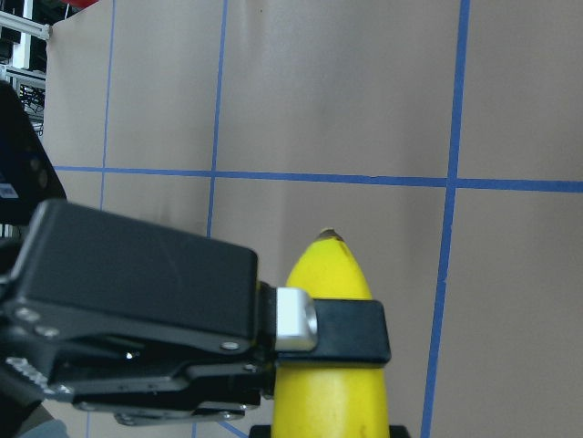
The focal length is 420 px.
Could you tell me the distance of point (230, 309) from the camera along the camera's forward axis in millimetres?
120

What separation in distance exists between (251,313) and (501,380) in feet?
1.253

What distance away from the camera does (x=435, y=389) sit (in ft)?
1.480

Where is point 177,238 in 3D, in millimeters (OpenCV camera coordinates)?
(-33, 6, 122)

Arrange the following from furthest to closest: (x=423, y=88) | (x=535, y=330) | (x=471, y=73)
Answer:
1. (x=423, y=88)
2. (x=471, y=73)
3. (x=535, y=330)

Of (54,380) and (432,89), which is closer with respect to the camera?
(54,380)

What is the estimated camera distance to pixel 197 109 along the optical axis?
2.429ft

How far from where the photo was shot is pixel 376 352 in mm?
136

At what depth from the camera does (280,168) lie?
608 mm

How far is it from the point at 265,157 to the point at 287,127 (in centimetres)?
5.8

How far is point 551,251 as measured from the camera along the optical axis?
1.258 feet

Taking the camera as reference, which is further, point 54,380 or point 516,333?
point 516,333

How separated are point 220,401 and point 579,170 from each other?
36.7 centimetres

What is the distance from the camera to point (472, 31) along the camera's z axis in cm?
43.3

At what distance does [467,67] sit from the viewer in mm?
436

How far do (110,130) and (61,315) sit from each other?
0.943 meters

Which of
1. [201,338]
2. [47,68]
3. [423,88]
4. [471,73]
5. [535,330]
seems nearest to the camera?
[201,338]

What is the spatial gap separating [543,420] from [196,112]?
65.2cm

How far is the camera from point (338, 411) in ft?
0.433

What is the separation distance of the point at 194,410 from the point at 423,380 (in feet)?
1.178

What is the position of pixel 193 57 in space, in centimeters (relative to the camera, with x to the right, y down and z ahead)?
(-17.6, -28.7, 75.1)

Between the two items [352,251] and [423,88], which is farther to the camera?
[352,251]

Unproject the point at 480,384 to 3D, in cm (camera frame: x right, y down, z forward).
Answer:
(18.9, 16.8, 42.1)
